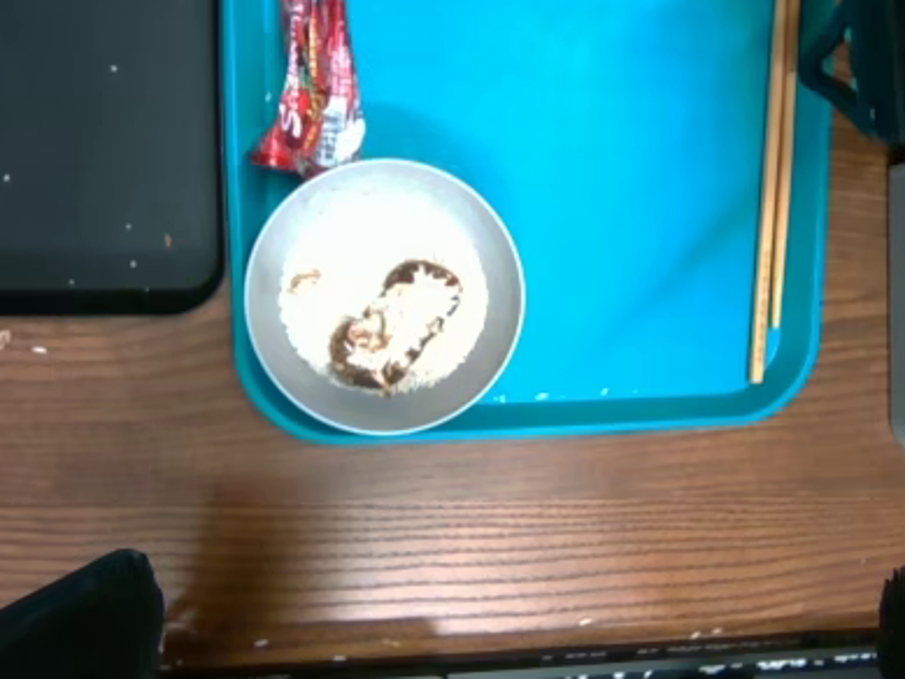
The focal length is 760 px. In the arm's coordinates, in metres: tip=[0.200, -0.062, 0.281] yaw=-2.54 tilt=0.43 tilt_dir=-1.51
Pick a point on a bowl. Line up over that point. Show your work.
Bowl: pixel (373, 415)
Spot straight below the gripper: (390, 348)
Error right in the picture ≈ -0.008 m
Error up in the picture ≈ -0.030 m
Picture right, in the arm's axes = (cos(yaw), sin(yaw)) = (cos(-2.54), sin(-2.54)) = (-0.824, -0.566)
Picture up, in the arm's axes = (-sin(yaw), cos(yaw)) = (0.566, -0.824)
Move = error right × picture right + error up × picture up = -0.008 × (-0.824, -0.566) + (-0.030) × (0.566, -0.824) = (-0.010, 0.029) m
New position = tip + move = (0.200, -0.062) + (-0.010, 0.029) = (0.190, -0.033) m
Distance to move = √((-0.010)² + 0.029²) = 0.031 m
Lined up already (within 0.02 m)? 0.031 ≥ 0.02, so no
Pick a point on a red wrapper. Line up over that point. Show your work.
Red wrapper: pixel (312, 140)
Spot straight below the gripper: (390, 348)
Error right in the picture ≈ -0.033 m
Error up in the picture ≈ 0.090 m
Picture right, in the arm's axes = (cos(yaw), sin(yaw)) = (cos(-2.54), sin(-2.54)) = (-0.824, -0.566)
Picture up, in the arm's axes = (-sin(yaw), cos(yaw)) = (0.566, -0.824)
Move = error right × picture right + error up × picture up = -0.033 × (-0.824, -0.566) + 0.090 × (0.566, -0.824) = (0.078, -0.055) m
New position = tip + move = (0.200, -0.062) + (0.078, -0.055) = (0.278, -0.117) m
Distance to move = √(0.078² + (-0.055)²) = 0.095 m
Lined up already (within 0.02 m)? 0.095 ≥ 0.02, so no
